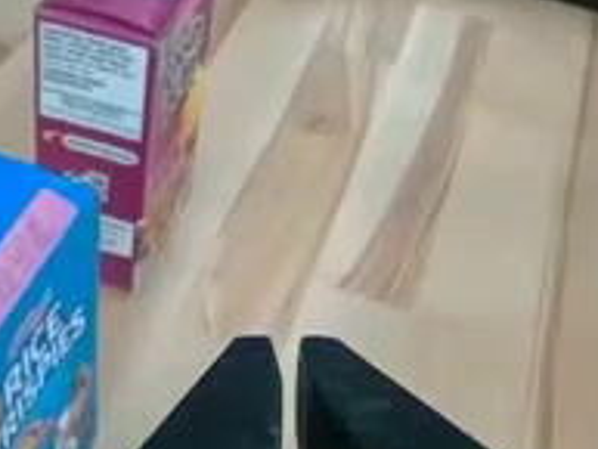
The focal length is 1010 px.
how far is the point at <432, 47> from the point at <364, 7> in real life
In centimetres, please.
4.9 cm.

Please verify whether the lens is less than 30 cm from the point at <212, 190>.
No.

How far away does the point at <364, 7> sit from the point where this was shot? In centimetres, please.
58.1 cm.

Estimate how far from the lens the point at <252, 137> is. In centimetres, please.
47.8 cm.

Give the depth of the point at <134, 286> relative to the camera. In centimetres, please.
39.3 cm.

